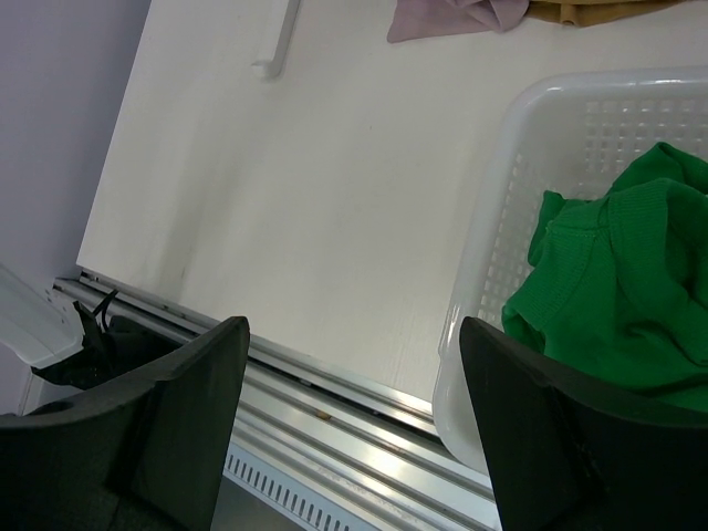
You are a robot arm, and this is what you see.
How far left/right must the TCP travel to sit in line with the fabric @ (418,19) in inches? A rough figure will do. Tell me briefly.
Probably 3 in to the right.
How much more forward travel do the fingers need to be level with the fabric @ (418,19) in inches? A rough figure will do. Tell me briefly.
17 in.
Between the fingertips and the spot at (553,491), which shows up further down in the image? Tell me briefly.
In the image, the spot at (553,491) appears further down.
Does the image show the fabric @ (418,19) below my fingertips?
No.
